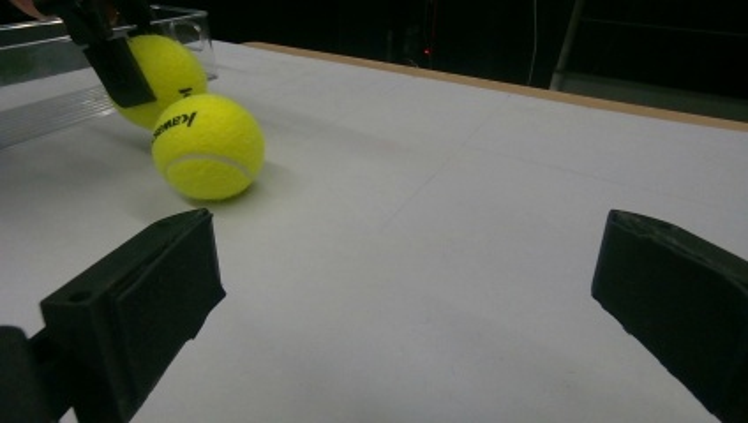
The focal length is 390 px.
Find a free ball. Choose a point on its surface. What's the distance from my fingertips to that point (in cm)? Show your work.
Where the fingertips would meet: pixel (403, 233), depth ~ 11.2 cm
Free ball: pixel (210, 145), depth ~ 21.5 cm
Ahead = object depth - fingertip depth = 21.5 - 11.2 = 10.3 cm
Right of the fingertips ~ -10.0 cm
Down from the fingertips ~ -4.4 cm
Distance = sqrt(ahead**2 + right**2 + down**2) = sqrt(10.3**2 + (-10.0)**2 + (-4.4)**2) = 15.0 cm
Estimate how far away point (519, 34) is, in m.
1.549
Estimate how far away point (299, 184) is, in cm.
27.0
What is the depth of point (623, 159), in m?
0.300
